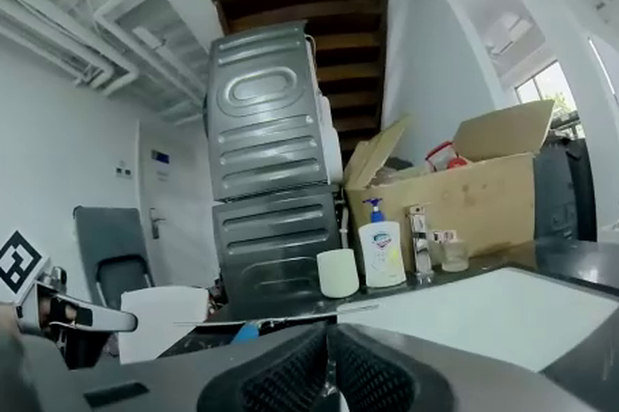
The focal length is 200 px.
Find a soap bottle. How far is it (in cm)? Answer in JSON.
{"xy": [380, 237], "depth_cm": 44.5}
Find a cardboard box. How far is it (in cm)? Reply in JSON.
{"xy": [483, 197], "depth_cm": 49.7}
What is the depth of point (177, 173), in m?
2.397
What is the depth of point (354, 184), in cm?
73.8
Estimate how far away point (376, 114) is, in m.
2.090
